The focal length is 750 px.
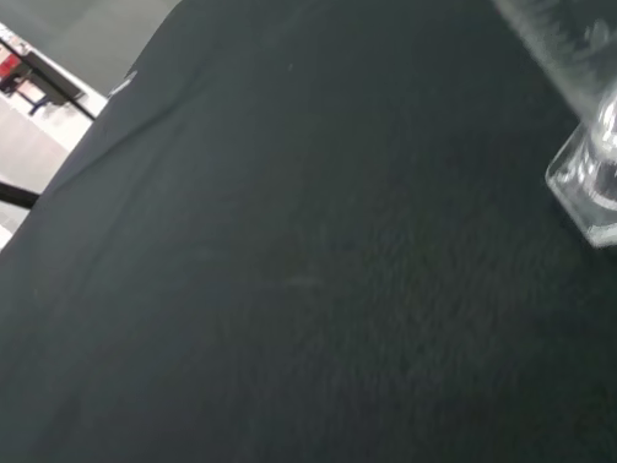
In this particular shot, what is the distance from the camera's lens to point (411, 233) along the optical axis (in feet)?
0.804

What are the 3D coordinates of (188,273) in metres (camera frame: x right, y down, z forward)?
(-0.057, 0.020, 0.354)

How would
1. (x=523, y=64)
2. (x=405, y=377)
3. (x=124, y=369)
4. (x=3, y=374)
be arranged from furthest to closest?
(x=3, y=374)
(x=124, y=369)
(x=523, y=64)
(x=405, y=377)

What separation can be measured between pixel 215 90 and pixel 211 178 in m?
0.140

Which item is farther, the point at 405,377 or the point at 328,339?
the point at 328,339

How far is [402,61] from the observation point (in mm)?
337

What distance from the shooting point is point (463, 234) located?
0.226 metres

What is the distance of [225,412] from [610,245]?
136 mm

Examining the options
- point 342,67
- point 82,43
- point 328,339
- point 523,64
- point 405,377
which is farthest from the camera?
point 82,43

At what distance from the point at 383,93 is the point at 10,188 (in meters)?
0.563

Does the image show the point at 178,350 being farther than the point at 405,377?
Yes

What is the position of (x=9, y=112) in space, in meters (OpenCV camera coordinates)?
(-1.033, -0.414, 2.569)

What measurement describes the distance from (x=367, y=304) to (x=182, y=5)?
29.22 inches

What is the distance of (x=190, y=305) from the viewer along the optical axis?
328 millimetres

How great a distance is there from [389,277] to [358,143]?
92 mm

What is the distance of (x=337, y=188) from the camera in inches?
11.92

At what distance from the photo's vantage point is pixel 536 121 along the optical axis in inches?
9.33

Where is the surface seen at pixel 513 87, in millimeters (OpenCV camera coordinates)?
(70, -50, 259)

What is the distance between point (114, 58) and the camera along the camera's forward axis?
89.22 inches

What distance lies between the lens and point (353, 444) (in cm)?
20.2

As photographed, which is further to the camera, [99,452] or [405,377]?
[99,452]

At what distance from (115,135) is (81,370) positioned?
350 millimetres

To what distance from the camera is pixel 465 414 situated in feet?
0.597
